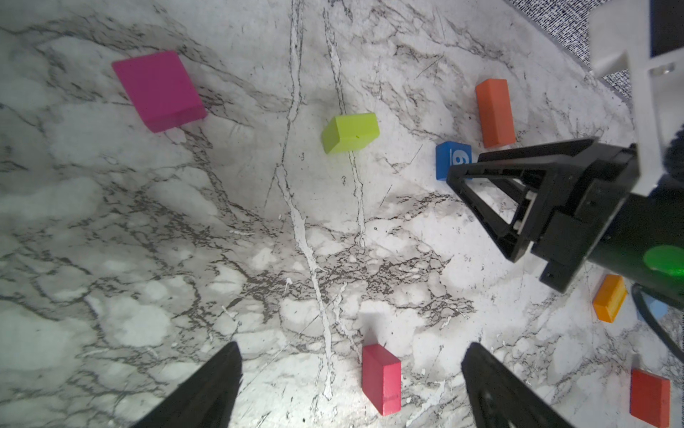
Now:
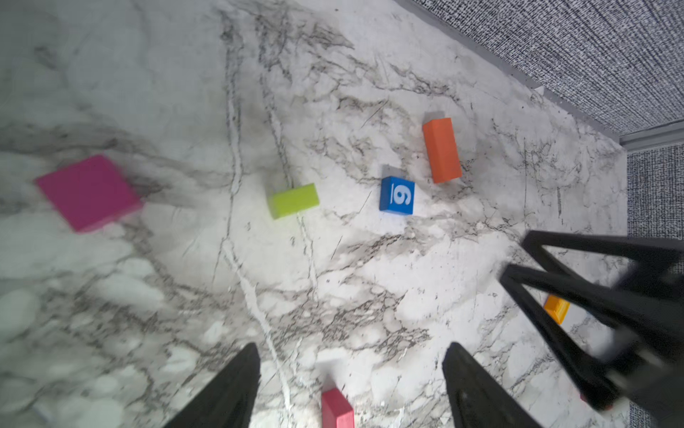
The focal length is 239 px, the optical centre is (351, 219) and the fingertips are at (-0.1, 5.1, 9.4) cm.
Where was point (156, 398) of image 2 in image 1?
[201, 315]
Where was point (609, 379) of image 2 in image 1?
out of view
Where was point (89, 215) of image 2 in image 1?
[157, 110]
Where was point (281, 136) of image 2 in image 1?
[339, 72]
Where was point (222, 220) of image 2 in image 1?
[278, 146]
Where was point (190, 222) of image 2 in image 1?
[247, 141]
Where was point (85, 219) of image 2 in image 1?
[153, 113]
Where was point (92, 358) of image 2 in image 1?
[145, 261]
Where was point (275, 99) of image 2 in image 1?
[336, 34]
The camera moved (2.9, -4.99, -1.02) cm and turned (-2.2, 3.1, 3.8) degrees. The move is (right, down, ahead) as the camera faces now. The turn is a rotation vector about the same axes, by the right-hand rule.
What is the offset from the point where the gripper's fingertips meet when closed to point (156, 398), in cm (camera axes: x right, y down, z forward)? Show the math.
In image 1: (201, 315)
Lens distortion: small, but non-square pixels can throw off triangulation
Depth by eye ≈ 14.8 cm
Right of the camera ≈ -12.2 cm
Down from the camera ≈ 10.3 cm
From the fingertips = (right, down, depth) − fingertips = (-12.2, 10.3, 14.8) − (-0.1, 5.1, 9.4) = (-12.1, 5.2, 5.4) cm
Would closing now pinch that exact spot? no
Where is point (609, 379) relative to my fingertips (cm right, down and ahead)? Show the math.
In image 1: out of view, so can't triangulate
Depth by eye ≈ 12.4 cm
Right of the camera ≈ 13.4 cm
Down from the camera ≈ 7.8 cm
From the fingertips = (right, down, depth) − fingertips = (13.4, 7.8, 12.4) − (-0.1, 5.1, 9.4) = (13.5, 2.7, 3.0) cm
Would closing now pinch that exact spot? no
